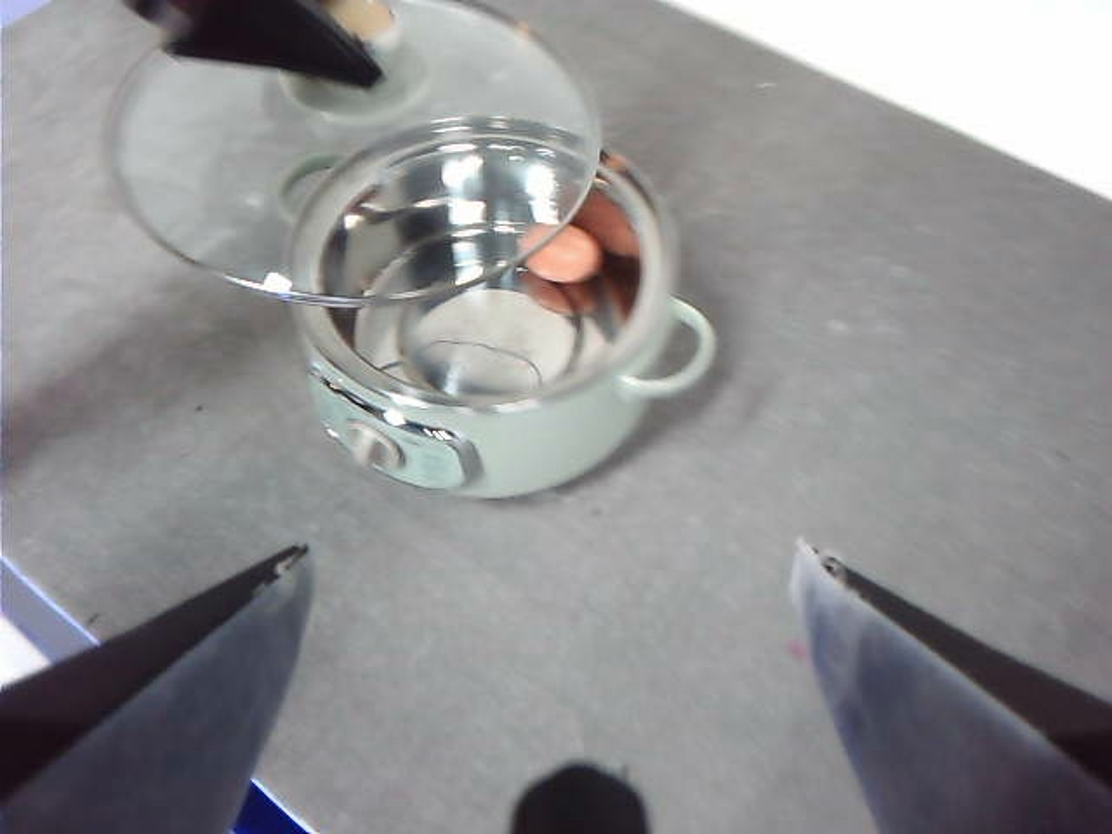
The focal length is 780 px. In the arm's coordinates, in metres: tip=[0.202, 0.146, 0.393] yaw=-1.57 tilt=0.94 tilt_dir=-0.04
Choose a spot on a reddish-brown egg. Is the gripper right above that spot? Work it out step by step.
Reddish-brown egg: pixel (567, 252)
Going straight down, the gripper lands at: (528, 811)
Offset right in the picture ≈ 0.014 m
Offset up in the picture ≈ 0.346 m
Picture right, in the arm's axes = (cos(yaw), sin(yaw)) = (cos(-1.57), sin(-1.57)) = (0.001, -1.000)
Picture up, in the arm's axes = (-sin(yaw), cos(yaw)) = (1.000, 0.001)
Move = offset right × picture right + offset up × picture up = 0.014 × (0.001, -1.000) + 0.346 × (1.000, 0.001) = (0.346, -0.014) m
Goal = tip + move = (0.202, 0.146) + (0.346, -0.014) = (0.548, 0.132) m
Distance to move = √(0.346² + (-0.014)²) = 0.346 m
Lined up (within 0.02 m)? 0.346 ≥ 0.02, so no
